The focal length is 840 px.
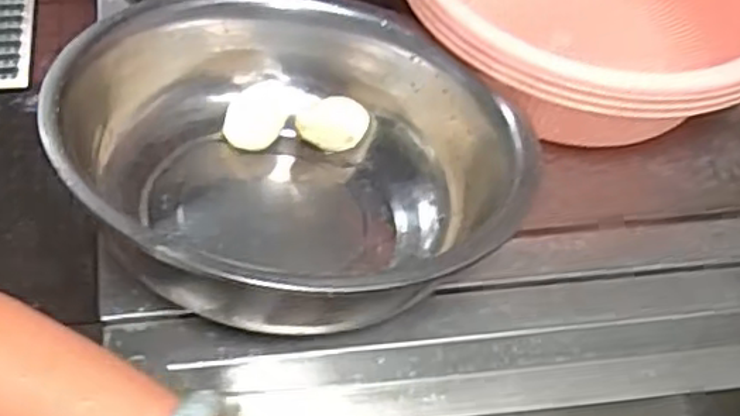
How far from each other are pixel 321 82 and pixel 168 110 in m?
0.151

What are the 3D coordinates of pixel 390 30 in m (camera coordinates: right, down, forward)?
(0.017, -0.164, 0.772)

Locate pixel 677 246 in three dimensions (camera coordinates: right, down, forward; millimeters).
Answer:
(244, 26, 751)

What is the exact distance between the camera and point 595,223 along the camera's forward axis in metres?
0.787

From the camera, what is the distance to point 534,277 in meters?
0.723

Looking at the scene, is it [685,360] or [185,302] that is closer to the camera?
[185,302]

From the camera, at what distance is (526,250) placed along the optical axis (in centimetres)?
73.2

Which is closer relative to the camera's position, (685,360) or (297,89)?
(685,360)

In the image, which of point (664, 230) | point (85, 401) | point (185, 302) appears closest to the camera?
point (85, 401)

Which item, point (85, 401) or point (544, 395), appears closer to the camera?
point (85, 401)

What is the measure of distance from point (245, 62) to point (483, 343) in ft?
1.066

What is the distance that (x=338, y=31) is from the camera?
2.580 feet

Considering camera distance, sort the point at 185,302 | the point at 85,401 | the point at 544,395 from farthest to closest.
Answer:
the point at 544,395
the point at 185,302
the point at 85,401

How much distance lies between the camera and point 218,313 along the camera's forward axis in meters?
0.599

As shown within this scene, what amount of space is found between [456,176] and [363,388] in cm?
19.2

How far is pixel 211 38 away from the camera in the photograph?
77.1 cm

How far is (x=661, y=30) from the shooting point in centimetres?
89.7

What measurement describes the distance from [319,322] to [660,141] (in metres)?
0.410

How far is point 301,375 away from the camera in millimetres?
656

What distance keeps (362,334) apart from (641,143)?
34.2cm

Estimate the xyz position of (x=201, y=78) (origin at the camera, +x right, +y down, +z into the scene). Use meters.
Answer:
(-0.156, -0.119, 0.755)

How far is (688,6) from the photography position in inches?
34.97

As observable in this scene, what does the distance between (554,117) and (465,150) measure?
110mm
